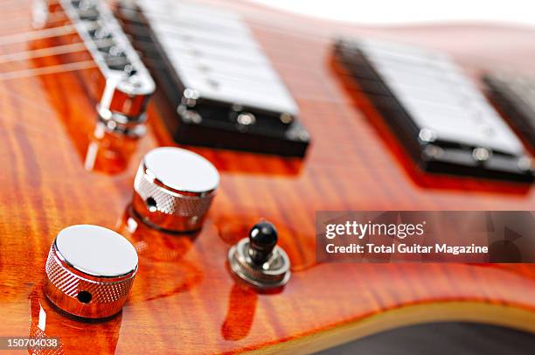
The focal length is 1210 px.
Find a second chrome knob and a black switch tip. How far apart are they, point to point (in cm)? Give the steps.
Second chrome knob: pixel (174, 189), depth: about 27.0 cm
Black switch tip: pixel (262, 241), depth: about 27.2 cm
Gap across the image: about 2.3 cm
Depth gap = 27.2 - 27.0 = 0.2 cm
Straight-line distance = sqrt(gap across the image^2 + depth gap^2) = sqrt(2.3^2 + 0.2^2) = 2.3 cm
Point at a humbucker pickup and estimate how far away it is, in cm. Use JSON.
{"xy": [434, 109], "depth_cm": 36.8}
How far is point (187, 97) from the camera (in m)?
0.31
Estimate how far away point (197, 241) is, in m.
0.28
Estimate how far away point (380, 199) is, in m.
0.33
